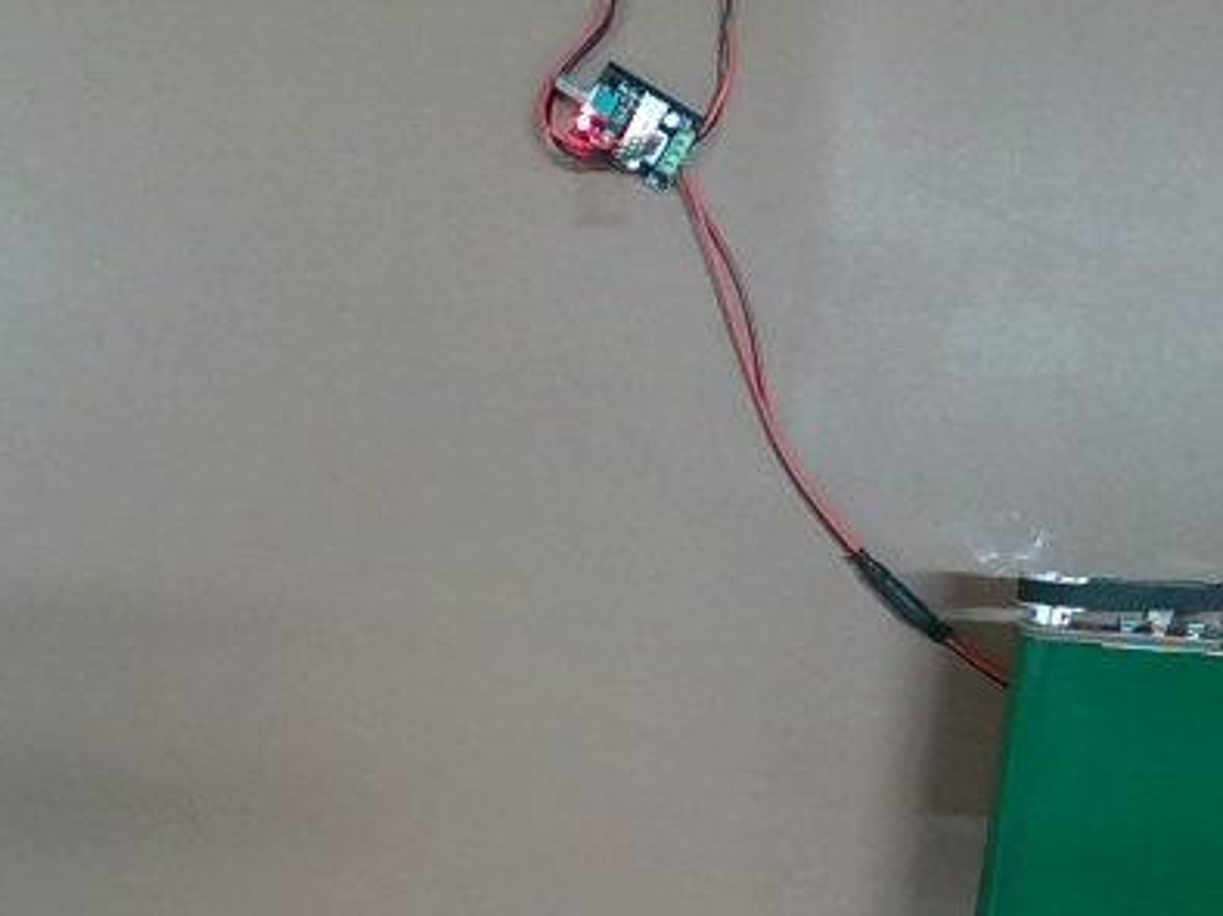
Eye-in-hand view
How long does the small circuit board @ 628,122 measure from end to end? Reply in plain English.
It's about 5.7 cm long.

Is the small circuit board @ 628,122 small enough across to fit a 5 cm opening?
Yes.

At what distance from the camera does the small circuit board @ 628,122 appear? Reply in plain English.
Close to 52.1 cm.

